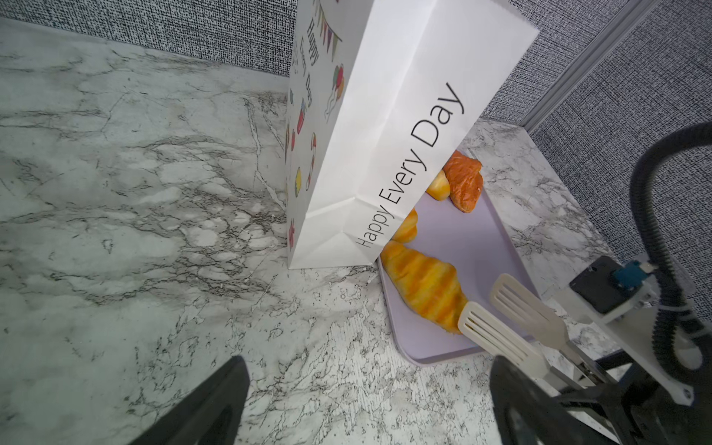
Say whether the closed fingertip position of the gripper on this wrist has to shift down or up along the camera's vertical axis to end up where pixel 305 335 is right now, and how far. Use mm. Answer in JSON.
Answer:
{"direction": "down", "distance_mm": 58}

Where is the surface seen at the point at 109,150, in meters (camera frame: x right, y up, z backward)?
(-0.310, 0.088, -0.298)

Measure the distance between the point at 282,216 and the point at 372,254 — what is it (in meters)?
0.13

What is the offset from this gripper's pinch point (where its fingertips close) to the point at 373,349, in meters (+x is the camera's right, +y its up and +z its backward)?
(0.008, -0.079, -0.191)

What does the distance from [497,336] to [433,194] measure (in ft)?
0.79

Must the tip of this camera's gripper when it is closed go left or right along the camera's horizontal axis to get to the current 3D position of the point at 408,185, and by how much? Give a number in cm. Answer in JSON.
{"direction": "right", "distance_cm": 3.8}

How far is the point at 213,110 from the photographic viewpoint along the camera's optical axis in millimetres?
383

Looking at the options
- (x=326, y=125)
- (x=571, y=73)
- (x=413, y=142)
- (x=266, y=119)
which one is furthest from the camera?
(x=571, y=73)

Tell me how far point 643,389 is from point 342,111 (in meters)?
0.28

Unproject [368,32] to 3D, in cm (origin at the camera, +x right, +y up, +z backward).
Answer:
(0.1, 8.3, -11.3)

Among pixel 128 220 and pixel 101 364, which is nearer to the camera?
pixel 101 364

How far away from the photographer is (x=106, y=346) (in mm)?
213

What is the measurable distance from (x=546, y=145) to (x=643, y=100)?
0.706ft

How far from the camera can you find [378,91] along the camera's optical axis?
0.14 metres

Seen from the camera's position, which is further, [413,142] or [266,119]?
[266,119]

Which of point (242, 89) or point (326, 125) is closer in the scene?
point (326, 125)

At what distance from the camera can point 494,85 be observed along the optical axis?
0.15m

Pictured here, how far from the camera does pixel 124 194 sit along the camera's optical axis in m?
0.28

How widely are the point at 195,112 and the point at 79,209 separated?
18.6 centimetres

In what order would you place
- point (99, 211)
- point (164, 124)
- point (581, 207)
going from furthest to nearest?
1. point (581, 207)
2. point (164, 124)
3. point (99, 211)

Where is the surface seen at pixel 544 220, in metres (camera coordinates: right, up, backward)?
(0.386, 0.016, -0.540)

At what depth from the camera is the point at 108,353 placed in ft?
0.69

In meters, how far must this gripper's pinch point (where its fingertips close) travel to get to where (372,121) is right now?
0.13

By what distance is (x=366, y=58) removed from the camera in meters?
0.12

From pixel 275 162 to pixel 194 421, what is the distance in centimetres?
34.8

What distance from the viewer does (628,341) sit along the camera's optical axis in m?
0.18

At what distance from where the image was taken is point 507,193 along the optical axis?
545mm
